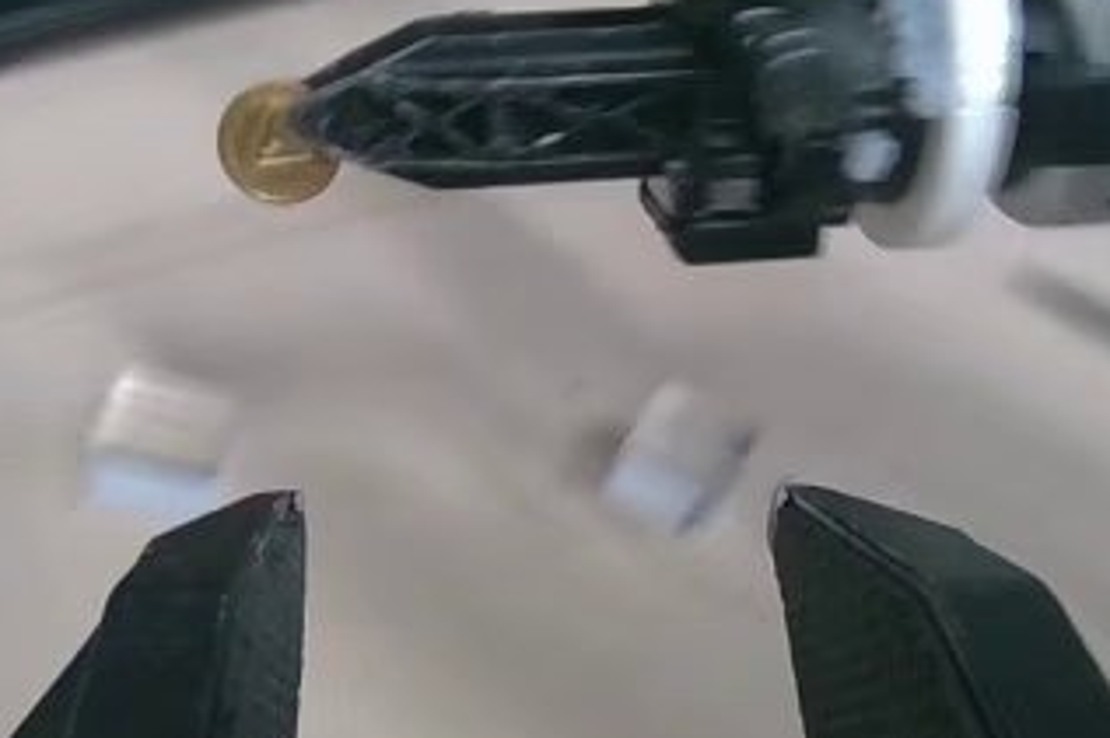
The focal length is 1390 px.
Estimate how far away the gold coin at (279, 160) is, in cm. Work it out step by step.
Real size ≈ 2.4 cm
Opposite edges: (245, 88), (299, 201)
Apparent size = sqrt((299 - 245)^2 + (201 - 88)^2) = 125 px
Distance = focal length * real size / apparent size = 1390 * 2.4 / 125 = 26.7 cm
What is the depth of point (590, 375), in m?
0.381
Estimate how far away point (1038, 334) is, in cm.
45.8
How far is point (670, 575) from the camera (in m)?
0.332
